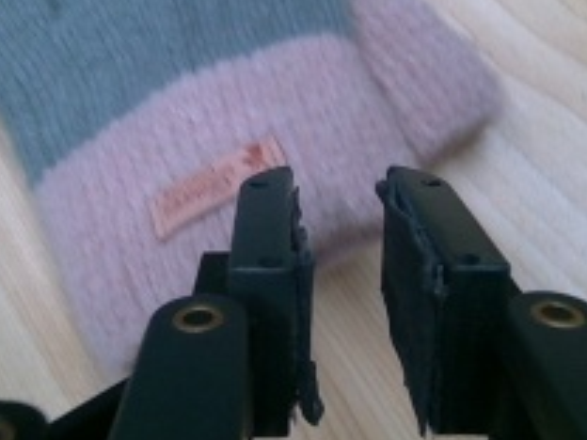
Prompt: How far into the scene is the point at column 145, row 35, counting from the camera? Round it.
Response: Approximately 17 centimetres.

Prompt: Could you estimate how far the point at column 139, row 142 is from the camera? Round it.
Response: I'd say 16 centimetres.

Prompt: Depth to the point at column 167, row 170, please. Round it.
Response: 15 centimetres.

Prompt: Note to self: check how much farther the point at column 342, row 52 is from the camera than the point at column 498, row 306. Round it.
Response: About 8 centimetres.

Prompt: If I'm looking through this camera, how far away is the point at column 105, row 207? Round it.
Response: 16 centimetres or so.

Prompt: does the camera sit more than 9 centimetres from the point at column 438, row 165
Response: yes

